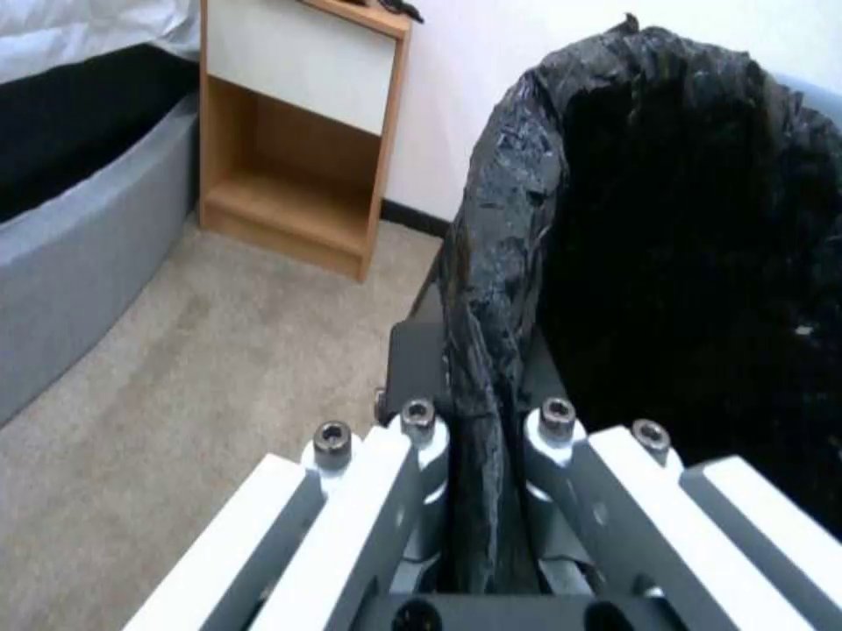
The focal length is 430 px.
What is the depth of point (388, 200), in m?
1.280
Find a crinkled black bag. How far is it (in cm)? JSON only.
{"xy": [650, 216], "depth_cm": 18.3}
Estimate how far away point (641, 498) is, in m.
0.065
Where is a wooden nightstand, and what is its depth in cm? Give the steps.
Position in the image: (303, 77)
Opposite edges: (201, 115), (391, 146)
Size in pixels = √((391 − 201)² + (146 − 115)²) = 193 px
True size ≈ 40.7 cm
Distance from the camera = focal length × true size ÷ size in pixels = 430 × 40.7 ÷ 193 = 90.7 cm
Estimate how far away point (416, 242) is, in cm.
125.6
